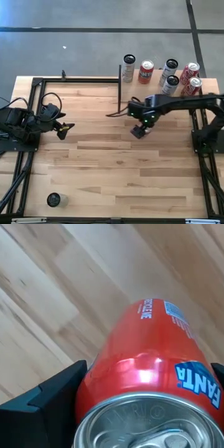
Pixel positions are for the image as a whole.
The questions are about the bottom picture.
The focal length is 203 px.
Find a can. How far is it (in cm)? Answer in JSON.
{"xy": [155, 392], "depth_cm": 6.4}
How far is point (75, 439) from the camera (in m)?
0.070
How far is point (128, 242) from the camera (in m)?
0.176
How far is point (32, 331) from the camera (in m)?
0.209
